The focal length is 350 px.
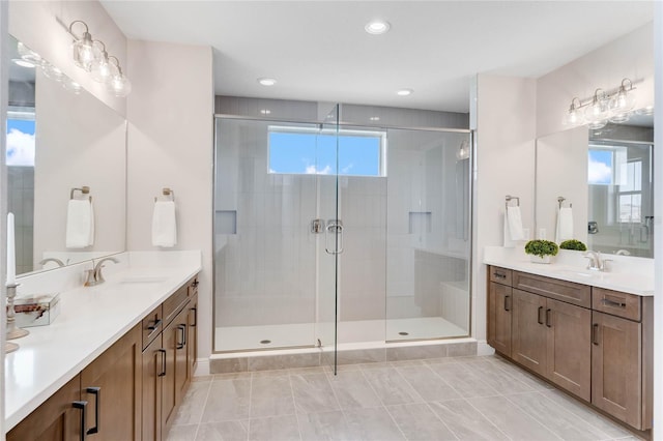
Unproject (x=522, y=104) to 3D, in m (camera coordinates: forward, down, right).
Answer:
(3.36, -1.12, 1.84)

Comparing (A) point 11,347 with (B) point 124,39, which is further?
(B) point 124,39

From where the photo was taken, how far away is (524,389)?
8.46 ft

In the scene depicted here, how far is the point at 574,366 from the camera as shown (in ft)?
7.71

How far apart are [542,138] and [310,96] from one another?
239 cm

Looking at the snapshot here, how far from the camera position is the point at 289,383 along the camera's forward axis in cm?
267

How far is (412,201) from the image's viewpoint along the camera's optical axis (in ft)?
11.8

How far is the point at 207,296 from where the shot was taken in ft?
9.35

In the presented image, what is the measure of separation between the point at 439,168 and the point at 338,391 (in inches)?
90.2

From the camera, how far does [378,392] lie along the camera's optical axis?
253 centimetres

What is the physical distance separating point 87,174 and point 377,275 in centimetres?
276

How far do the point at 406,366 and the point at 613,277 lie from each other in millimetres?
1658

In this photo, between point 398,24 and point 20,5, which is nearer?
point 20,5

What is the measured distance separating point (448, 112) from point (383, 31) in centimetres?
225

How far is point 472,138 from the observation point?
3328mm

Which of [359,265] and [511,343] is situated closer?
[511,343]

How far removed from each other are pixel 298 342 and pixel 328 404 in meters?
0.90

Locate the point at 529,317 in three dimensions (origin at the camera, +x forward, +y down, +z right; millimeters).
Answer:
(2750, 762, 1562)

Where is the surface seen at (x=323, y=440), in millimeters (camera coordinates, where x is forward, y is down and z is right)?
(1971, 1242, -44)

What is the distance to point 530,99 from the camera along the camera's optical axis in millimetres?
3377

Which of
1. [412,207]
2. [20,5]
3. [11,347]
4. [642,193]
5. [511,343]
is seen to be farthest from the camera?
[412,207]

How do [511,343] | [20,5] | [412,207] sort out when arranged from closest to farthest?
[20,5] → [511,343] → [412,207]

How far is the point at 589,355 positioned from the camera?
2.23 m
